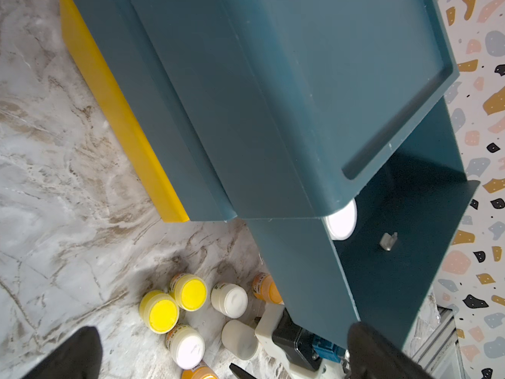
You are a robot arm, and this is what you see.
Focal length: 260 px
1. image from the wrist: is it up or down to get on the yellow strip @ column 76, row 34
up
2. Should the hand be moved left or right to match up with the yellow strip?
left
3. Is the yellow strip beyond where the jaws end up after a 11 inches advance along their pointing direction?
No
